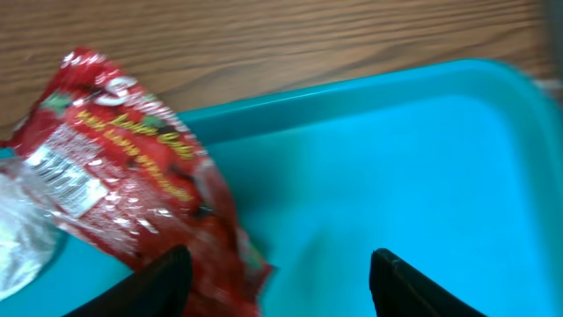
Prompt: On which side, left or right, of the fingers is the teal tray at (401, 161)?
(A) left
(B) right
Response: B

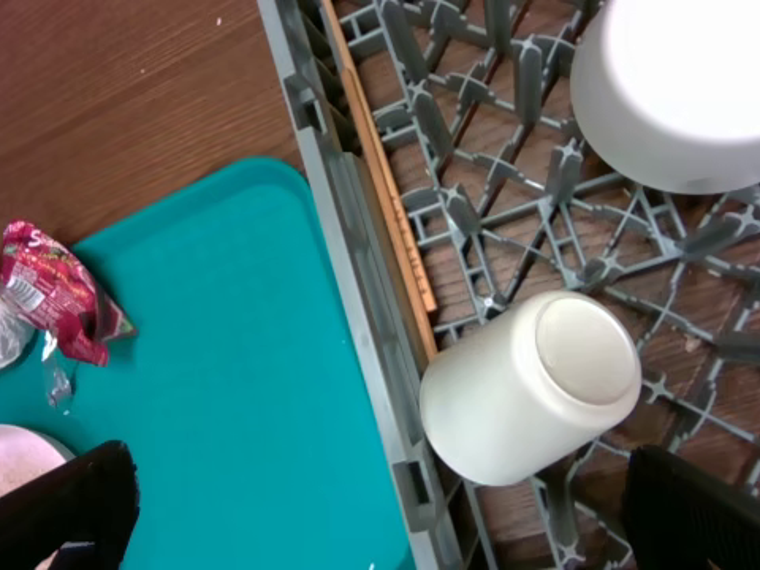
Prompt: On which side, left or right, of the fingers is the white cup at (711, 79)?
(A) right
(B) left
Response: A

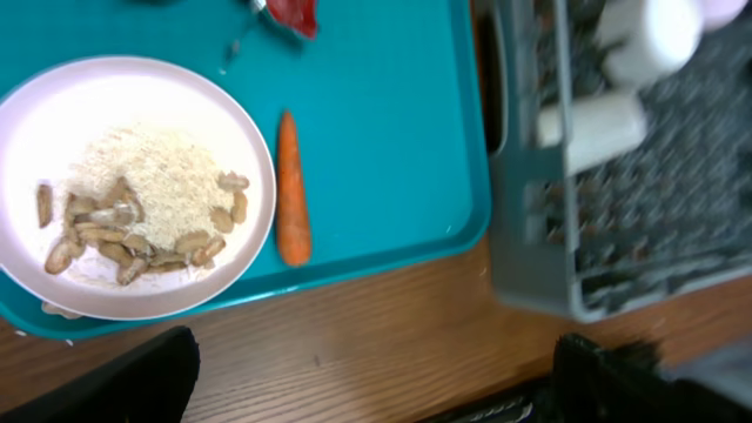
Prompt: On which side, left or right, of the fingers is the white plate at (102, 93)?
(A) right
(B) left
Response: B

